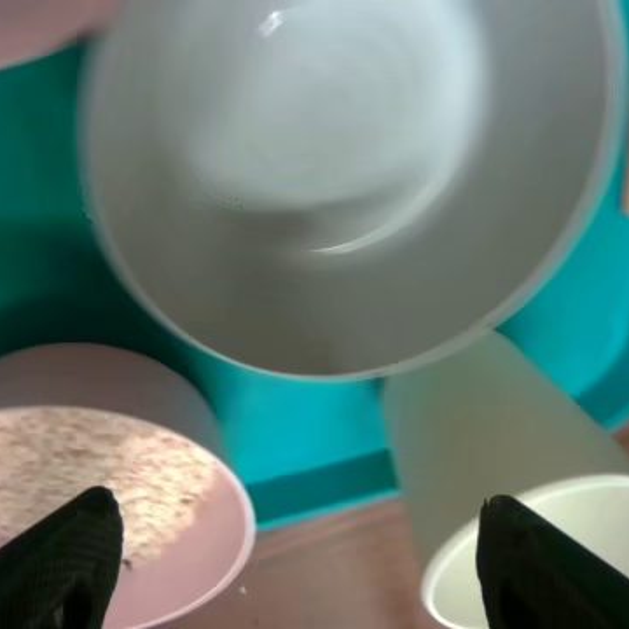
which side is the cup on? Right.
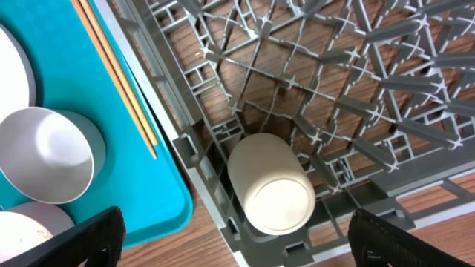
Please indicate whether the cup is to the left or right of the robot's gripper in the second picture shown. Left.
